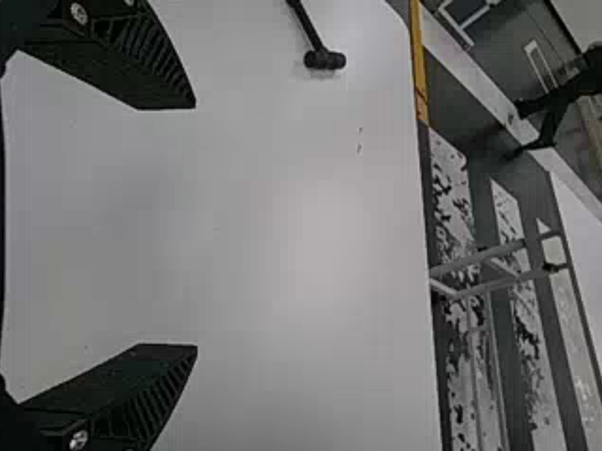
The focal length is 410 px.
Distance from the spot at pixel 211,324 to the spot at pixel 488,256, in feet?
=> 4.4
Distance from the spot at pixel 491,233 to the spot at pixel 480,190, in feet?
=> 1.0
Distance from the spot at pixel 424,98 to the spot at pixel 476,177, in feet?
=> 2.1
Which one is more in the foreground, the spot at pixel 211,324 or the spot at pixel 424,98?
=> spot at pixel 211,324
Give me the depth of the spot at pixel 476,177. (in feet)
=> 8.6
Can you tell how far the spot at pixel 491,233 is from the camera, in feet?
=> 8.1
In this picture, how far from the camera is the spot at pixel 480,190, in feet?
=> 8.5
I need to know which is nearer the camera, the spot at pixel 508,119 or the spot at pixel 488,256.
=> spot at pixel 488,256
